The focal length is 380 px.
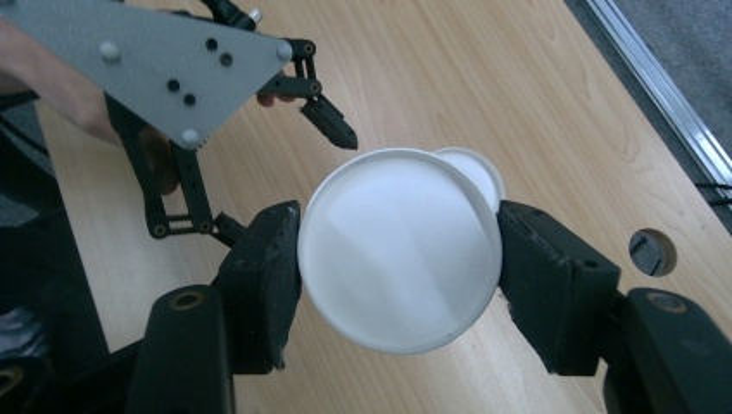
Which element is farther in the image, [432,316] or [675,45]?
[675,45]

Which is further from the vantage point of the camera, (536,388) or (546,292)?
(536,388)

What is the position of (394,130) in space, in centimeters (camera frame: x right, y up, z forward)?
(3.1, 8.1, 40.0)

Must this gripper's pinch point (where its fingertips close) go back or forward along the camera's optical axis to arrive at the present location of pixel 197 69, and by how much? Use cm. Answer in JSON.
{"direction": "forward", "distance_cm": 2.6}

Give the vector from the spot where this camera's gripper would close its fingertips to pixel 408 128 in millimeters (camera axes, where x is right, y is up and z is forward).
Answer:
(37, 90, 288)

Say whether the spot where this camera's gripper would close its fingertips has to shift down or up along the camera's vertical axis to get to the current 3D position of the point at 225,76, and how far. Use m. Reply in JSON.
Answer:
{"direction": "up", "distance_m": 0.056}

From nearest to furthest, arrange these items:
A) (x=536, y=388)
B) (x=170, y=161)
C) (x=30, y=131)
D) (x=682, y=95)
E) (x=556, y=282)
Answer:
(x=556, y=282), (x=170, y=161), (x=536, y=388), (x=30, y=131), (x=682, y=95)

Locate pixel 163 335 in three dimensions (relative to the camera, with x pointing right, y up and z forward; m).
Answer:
(-0.031, -0.020, 0.057)

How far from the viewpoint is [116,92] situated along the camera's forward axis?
129 mm

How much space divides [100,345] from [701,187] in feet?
4.616

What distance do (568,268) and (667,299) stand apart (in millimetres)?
16

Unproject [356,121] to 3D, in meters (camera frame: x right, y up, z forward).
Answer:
(-0.009, 0.091, 0.401)

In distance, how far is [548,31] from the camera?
43.6 centimetres

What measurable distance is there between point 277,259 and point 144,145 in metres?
0.143

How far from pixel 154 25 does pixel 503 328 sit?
1.154ft

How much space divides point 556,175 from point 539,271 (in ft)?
1.183

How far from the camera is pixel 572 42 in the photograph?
1.424ft

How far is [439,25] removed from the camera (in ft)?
1.424

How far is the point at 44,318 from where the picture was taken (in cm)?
38.8

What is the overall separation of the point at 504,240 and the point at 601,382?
35.0 centimetres

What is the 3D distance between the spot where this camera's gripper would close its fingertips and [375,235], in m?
0.023

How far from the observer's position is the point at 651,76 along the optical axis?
1126 millimetres

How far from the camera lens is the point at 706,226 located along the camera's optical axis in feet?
1.260

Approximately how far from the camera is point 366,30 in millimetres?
429

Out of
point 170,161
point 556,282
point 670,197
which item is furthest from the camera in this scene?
point 670,197

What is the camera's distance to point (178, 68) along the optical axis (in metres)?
0.136

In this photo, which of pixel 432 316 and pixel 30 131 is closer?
pixel 432 316
